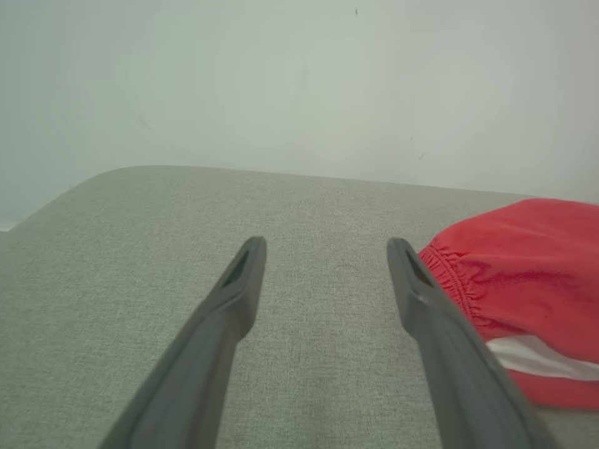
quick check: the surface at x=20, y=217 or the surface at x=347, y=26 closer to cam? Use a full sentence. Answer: Between the surface at x=20, y=217 and the surface at x=347, y=26, the one closer to the camera is the surface at x=347, y=26.
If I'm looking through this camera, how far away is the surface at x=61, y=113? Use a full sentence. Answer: In camera coordinates, the surface at x=61, y=113 has a depth of 0.630 m.
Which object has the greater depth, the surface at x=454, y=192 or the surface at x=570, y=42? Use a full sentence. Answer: From the camera's viewpoint, the farther of the surface at x=454, y=192 and the surface at x=570, y=42 is the surface at x=570, y=42.
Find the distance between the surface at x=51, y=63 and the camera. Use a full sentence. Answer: The z-distance from the camera to the surface at x=51, y=63 is 0.585 m.
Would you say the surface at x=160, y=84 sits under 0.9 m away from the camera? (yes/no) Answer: Yes
